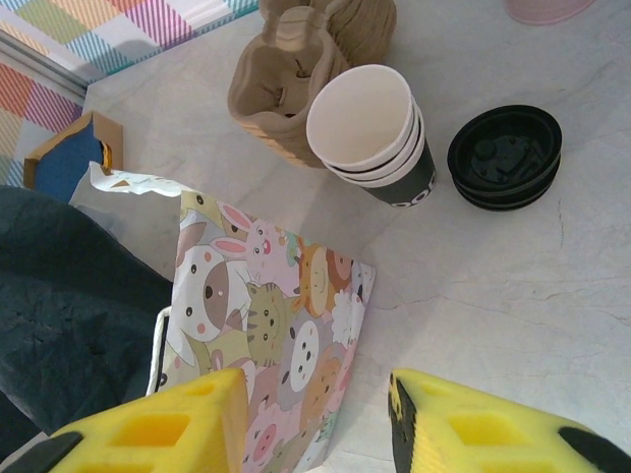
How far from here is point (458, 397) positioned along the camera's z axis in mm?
74

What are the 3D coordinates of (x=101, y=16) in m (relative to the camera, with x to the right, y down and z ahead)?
(-0.373, -0.382, 0.686)

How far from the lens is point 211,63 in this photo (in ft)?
2.137

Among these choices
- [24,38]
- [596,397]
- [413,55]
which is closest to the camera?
[596,397]

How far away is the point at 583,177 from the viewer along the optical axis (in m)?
0.356

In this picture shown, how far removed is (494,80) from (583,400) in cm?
31.0

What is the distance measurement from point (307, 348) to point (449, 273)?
171mm

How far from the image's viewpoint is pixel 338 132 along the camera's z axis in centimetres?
33.6

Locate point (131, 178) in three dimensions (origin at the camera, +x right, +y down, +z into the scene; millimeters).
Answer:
(-119, -38, 257)

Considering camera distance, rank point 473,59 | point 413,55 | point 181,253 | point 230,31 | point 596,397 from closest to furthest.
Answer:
1. point 181,253
2. point 596,397
3. point 473,59
4. point 413,55
5. point 230,31

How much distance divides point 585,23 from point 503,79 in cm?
8.5

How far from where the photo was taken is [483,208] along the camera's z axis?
0.371 meters

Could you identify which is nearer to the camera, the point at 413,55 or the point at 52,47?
the point at 413,55

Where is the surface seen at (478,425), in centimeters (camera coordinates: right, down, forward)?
(2.9, 3.4, 7.0)

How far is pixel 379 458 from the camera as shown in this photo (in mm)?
377

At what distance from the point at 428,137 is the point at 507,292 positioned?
18.2cm

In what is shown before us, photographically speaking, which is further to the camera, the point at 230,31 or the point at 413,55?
the point at 230,31

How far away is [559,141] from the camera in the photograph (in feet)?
1.045

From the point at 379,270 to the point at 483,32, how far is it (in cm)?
28.5

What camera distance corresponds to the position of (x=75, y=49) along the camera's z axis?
2.510 feet

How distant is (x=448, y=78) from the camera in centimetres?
44.2

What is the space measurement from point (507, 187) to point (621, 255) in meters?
0.110
